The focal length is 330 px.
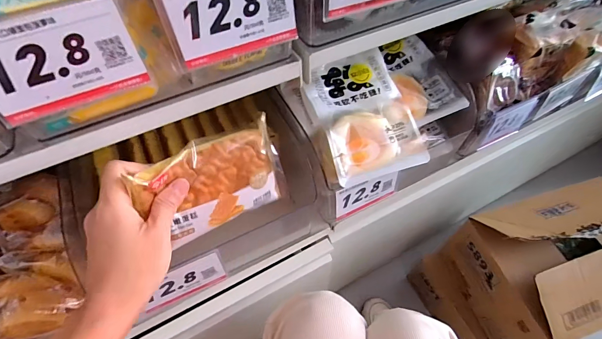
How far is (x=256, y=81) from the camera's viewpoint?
1.058ft

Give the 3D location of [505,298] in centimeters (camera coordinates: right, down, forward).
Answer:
(37.2, 23.6, 58.7)

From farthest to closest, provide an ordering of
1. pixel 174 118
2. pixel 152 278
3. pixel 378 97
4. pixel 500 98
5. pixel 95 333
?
1. pixel 500 98
2. pixel 378 97
3. pixel 174 118
4. pixel 152 278
5. pixel 95 333

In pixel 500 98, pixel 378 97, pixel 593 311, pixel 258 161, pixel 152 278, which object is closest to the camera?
pixel 152 278

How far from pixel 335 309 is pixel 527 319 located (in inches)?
14.61

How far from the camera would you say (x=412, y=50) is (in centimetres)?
47.5

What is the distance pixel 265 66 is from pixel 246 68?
0.02 metres

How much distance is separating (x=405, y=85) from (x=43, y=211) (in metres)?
0.48

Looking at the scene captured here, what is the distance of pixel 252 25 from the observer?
0.26m

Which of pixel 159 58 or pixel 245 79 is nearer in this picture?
pixel 159 58

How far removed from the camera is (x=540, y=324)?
1.699ft

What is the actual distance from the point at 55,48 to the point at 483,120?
0.50 m

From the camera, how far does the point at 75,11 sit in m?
0.20

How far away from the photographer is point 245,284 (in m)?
0.47

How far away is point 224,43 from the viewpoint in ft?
0.84

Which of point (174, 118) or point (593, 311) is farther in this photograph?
point (593, 311)

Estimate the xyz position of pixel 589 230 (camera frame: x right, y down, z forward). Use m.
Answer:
(0.494, 0.104, 0.551)

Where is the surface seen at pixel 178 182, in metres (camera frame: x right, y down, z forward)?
(-0.114, 0.012, 0.307)

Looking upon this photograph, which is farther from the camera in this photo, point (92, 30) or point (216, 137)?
point (216, 137)

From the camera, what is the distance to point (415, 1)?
34.1 centimetres

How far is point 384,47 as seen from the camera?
1.576 feet

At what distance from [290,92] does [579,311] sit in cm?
57.7

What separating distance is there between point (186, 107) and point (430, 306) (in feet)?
2.50
